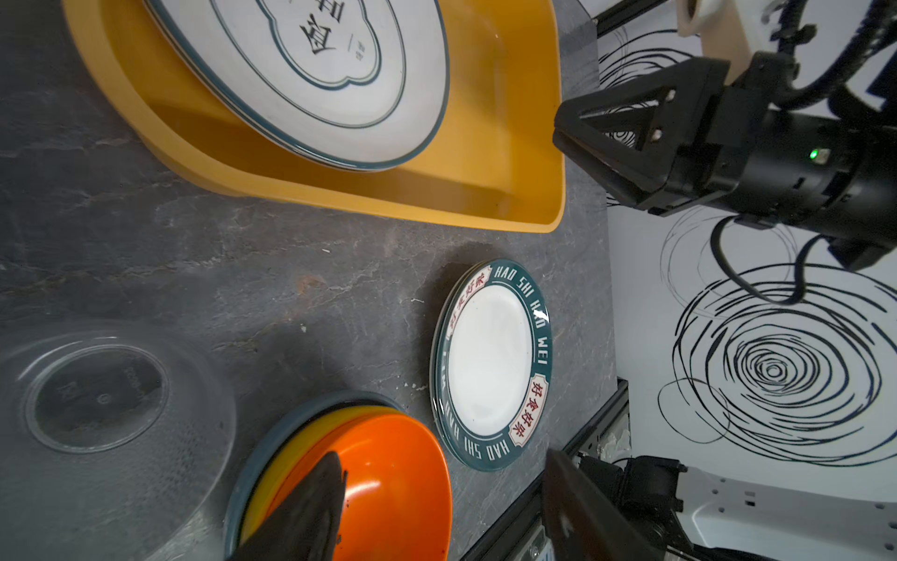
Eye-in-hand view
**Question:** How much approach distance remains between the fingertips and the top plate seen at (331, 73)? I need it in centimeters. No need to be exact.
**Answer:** 18 centimeters

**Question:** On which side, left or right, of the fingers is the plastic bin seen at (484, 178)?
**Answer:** Right

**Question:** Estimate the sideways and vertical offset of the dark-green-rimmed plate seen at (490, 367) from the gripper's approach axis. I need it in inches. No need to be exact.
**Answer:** Right by 2 inches, then down by 6 inches

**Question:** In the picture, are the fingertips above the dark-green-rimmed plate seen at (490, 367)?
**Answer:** No

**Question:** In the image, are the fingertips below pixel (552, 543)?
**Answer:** No

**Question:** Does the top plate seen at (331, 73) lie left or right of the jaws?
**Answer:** Left

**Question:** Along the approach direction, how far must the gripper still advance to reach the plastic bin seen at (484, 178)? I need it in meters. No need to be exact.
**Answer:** 0.30 meters

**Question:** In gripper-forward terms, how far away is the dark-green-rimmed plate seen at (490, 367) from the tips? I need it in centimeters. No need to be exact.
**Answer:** 21 centimeters

